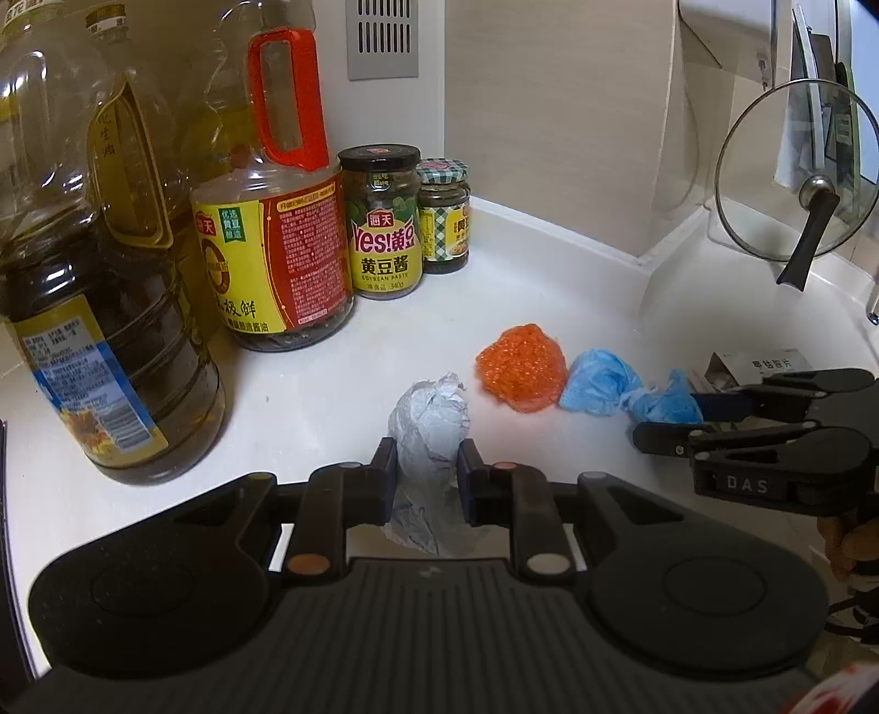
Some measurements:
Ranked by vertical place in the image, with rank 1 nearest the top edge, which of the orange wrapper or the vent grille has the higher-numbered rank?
the orange wrapper
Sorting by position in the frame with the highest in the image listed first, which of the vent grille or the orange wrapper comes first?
the vent grille
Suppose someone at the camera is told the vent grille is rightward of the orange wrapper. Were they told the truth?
no
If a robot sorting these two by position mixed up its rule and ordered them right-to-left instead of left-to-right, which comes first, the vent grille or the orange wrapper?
the orange wrapper
